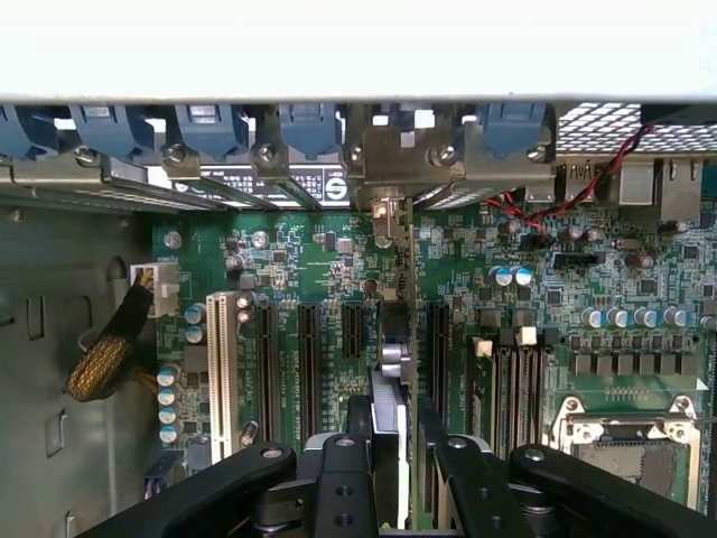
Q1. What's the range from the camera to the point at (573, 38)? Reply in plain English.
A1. The camera is 5.7 cm from the point at (573, 38).

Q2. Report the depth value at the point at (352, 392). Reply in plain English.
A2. About 21.6 cm.

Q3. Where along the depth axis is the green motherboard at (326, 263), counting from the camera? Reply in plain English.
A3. Roughly 21.1 cm from the viewpoint.

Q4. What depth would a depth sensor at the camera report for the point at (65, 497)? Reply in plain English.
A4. The point at (65, 497) sits about 15.9 cm away.

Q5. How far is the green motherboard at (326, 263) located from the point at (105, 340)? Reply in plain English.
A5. They're about 9.8 cm apart.

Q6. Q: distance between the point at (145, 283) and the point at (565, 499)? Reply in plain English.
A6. Roughly 16.7 cm in a straight line.

